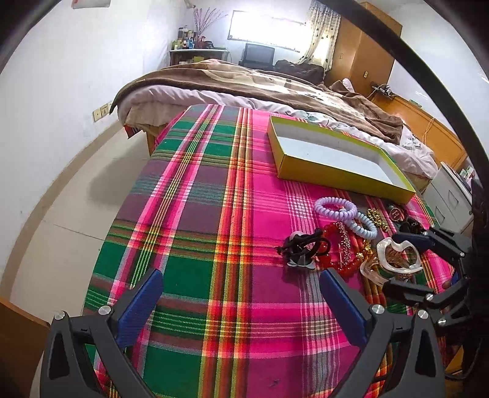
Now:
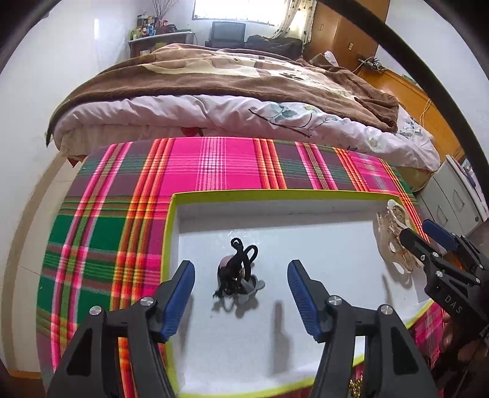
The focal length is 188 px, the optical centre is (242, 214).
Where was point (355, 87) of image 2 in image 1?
[367, 110]
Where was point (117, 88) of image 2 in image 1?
[186, 81]
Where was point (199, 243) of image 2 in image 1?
[278, 138]
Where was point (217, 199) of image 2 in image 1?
[288, 123]
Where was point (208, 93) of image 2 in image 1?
[256, 97]
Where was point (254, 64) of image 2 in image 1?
[284, 85]
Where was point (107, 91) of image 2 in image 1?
[178, 81]
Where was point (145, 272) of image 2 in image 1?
[253, 141]
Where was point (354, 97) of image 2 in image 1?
[364, 117]
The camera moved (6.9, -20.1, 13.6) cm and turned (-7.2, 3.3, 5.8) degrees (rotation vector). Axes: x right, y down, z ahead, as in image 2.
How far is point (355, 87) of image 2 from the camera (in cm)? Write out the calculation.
Match in image 1: (367, 110)
Lens distortion: too large to triangulate
Estimated depth ~ 98.6 cm
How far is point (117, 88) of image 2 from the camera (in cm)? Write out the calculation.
Match in image 1: (186, 81)
Lens distortion: too large to triangulate
Estimated depth ~ 39.3 cm
